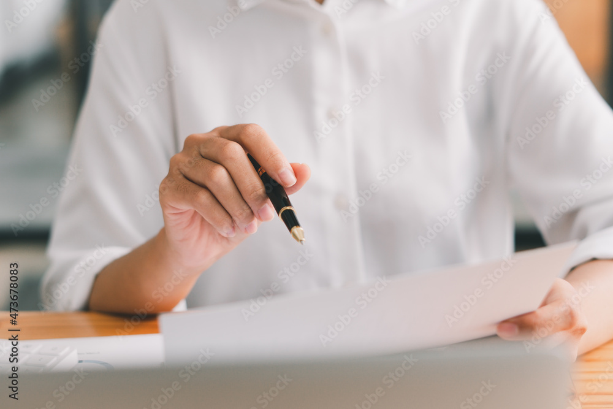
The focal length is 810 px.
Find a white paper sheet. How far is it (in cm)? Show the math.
Pixel: (370, 313)
Endpoints: (165, 346), (560, 273)
Size in the image = √((560 − 165)² + (346 − 273)²) = 402 px
Actual size ≈ 25.6 cm
Depth = focal length × actual size ÷ size in the image = 810 × 25.6 ÷ 402 = 51.6 cm
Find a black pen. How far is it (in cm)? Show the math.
Pixel: (280, 202)
Endpoints: (247, 153), (304, 243)
Size in the image = √((304 − 247)² + (243 − 153)²) = 107 px
Actual size ≈ 7.6 cm
Depth = focal length × actual size ÷ size in the image = 810 × 7.6 ÷ 107 = 57.5 cm
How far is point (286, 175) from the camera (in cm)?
59.2
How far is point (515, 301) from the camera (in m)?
0.548
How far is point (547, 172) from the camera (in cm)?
80.5
